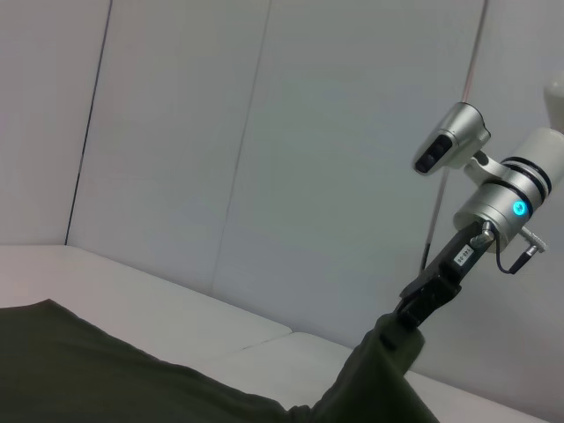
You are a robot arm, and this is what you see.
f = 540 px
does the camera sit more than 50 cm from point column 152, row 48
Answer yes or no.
Yes.
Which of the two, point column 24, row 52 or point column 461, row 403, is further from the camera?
Point column 24, row 52.
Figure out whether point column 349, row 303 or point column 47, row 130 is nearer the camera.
Point column 349, row 303.
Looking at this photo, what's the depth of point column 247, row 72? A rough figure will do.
95 cm.
